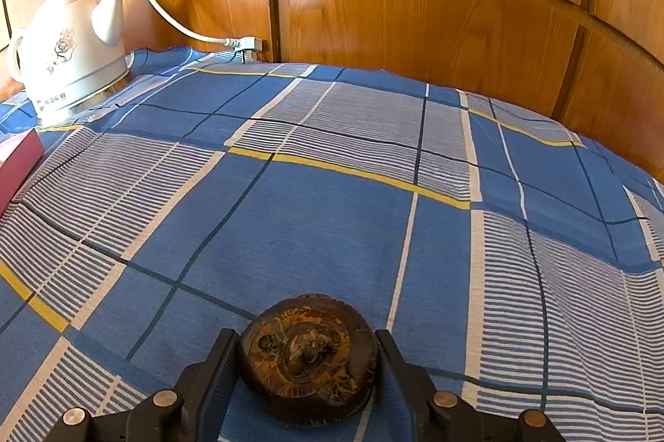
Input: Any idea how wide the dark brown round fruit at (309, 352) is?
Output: Approx. 4.3 cm
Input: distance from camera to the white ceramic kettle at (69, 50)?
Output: Approx. 23.7 cm
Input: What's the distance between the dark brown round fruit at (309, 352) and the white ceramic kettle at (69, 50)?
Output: Approx. 40.5 cm
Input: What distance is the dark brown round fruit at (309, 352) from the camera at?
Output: Approx. 9.5 cm
